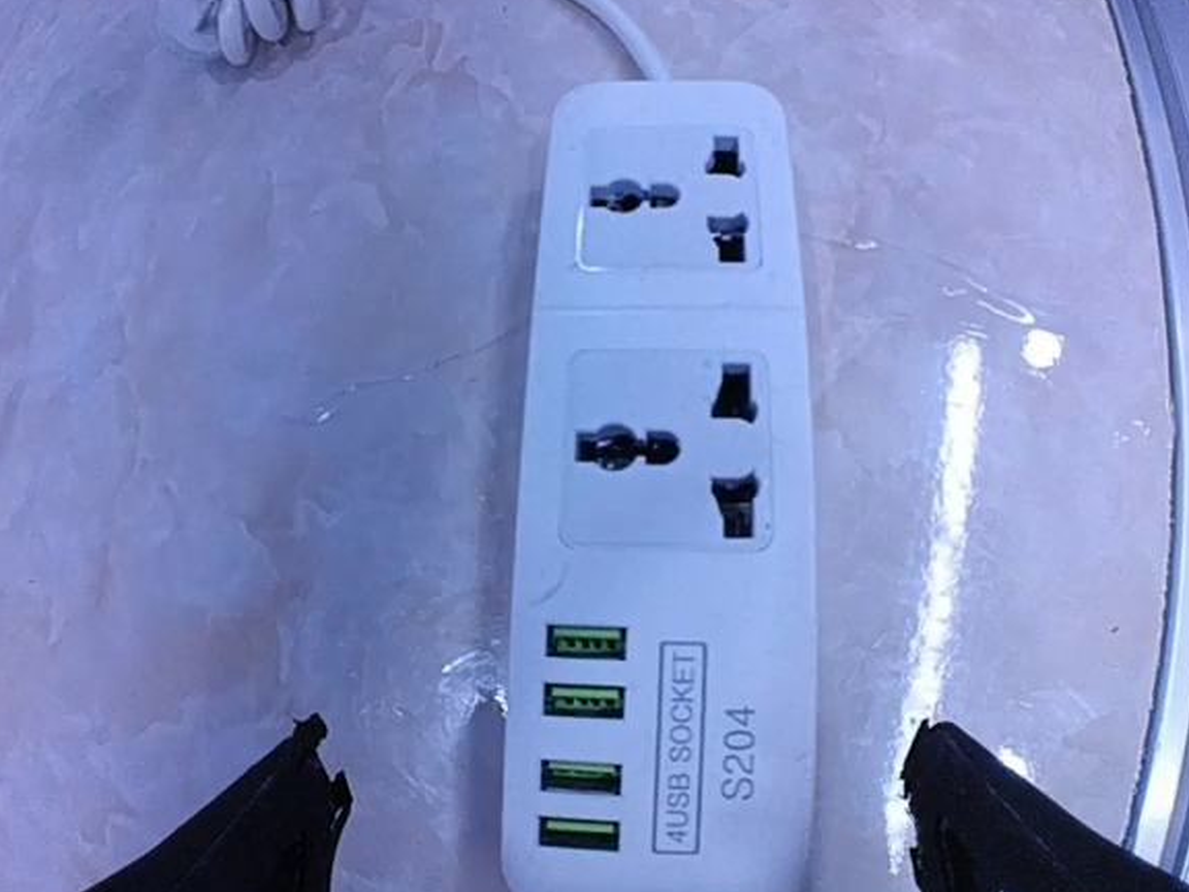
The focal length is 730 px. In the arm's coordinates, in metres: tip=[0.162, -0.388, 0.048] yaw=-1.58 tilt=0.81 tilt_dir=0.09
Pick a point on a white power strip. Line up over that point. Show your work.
White power strip: at (663, 606)
Where the gripper would land: (623, 769)
Error right in the image ≈ 0.007 m
Error up in the image ≈ 0.025 m
Image right, in the arm's axes = (cos(yaw), sin(yaw)) = (cos(-1.58), sin(-1.58)) = (-0.009, -1.000)
Image up, in the arm's axes = (-sin(yaw), cos(yaw)) = (1.000, -0.009)
Move = error right · image right + error up · image up = 0.007 · (-0.009, -1.000) + 0.025 · (1.000, -0.009) = (0.025, -0.007) m
Target = tip + move = (0.162, -0.388) + (0.025, -0.007) = (0.187, -0.395) m
Length of the move = √(0.025² + (-0.007)²) = 0.026 m
Lined up before moving (within 0.02 m)? 0.026 ≥ 0.02, so no
